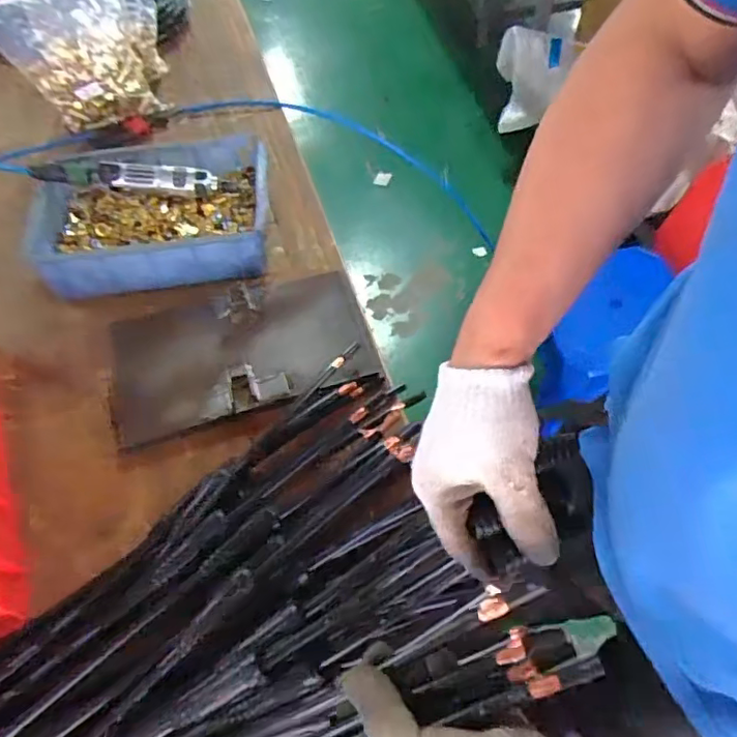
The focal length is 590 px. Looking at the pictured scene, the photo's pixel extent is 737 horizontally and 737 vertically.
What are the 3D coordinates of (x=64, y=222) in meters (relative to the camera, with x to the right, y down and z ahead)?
(-0.404, -0.195, 0.788)

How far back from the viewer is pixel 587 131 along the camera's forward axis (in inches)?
13.78

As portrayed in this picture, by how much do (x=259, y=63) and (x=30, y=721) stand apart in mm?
1163

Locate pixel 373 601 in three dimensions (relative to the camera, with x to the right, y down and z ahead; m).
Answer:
(0.004, 0.178, 0.453)

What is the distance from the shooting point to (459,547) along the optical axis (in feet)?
1.266

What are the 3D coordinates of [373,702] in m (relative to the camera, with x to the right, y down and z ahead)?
(0.003, 0.201, 0.357)

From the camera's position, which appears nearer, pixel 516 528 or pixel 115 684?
pixel 516 528

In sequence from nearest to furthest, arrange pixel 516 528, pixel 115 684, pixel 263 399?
pixel 516 528 < pixel 115 684 < pixel 263 399

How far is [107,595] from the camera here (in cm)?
52.2

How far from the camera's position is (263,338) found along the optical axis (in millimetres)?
720

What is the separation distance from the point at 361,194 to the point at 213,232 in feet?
4.384

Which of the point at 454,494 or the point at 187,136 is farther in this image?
the point at 187,136

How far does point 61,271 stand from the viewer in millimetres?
729

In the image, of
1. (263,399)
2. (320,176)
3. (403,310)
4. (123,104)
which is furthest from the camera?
(320,176)

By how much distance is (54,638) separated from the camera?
50.9cm

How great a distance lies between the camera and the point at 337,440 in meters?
0.599

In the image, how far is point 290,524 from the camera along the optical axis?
1.764ft

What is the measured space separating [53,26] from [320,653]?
2.936 ft

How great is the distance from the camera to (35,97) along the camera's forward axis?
1.014 meters

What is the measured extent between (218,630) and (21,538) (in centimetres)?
25.7

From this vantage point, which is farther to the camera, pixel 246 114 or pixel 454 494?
pixel 246 114

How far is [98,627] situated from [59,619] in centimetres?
4.4

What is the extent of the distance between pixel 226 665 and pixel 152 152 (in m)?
0.649
